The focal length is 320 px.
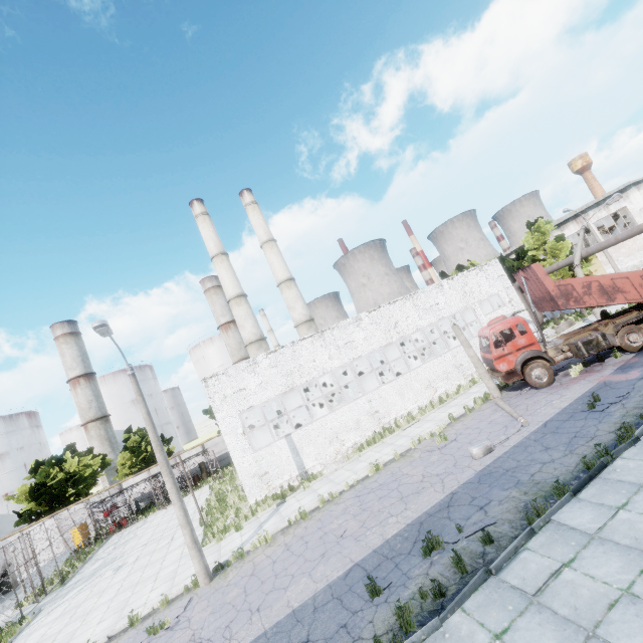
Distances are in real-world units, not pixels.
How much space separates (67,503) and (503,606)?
146ft

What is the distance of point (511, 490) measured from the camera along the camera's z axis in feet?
30.5

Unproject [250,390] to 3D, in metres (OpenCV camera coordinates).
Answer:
(-4.34, 4.22, 19.72)

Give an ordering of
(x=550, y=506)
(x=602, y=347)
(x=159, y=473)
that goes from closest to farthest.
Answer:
1. (x=550, y=506)
2. (x=602, y=347)
3. (x=159, y=473)

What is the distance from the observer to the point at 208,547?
15477 millimetres

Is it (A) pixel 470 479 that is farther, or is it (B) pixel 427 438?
(B) pixel 427 438

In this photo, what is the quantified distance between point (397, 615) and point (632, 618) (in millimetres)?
3870

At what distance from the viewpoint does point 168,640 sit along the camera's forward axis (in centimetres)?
973

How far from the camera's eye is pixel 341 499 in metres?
14.0

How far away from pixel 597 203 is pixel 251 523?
165ft

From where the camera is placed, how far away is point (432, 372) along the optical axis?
23656mm

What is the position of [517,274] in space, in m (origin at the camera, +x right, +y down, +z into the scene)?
(11.30, -2.69, 18.50)

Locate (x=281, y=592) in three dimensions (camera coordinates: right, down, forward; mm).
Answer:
(-1176, 8021, 9523)

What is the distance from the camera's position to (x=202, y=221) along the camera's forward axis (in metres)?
42.3

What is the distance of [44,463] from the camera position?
1432 inches

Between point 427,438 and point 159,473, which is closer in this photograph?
point 427,438

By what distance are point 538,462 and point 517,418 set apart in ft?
11.7

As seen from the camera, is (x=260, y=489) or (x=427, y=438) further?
(x=260, y=489)

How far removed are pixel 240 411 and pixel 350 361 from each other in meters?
7.84

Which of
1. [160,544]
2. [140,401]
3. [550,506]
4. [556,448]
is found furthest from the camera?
[160,544]

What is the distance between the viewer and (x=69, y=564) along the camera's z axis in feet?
76.6

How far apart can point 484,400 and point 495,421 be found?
3509 millimetres

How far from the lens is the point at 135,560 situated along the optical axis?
1862cm
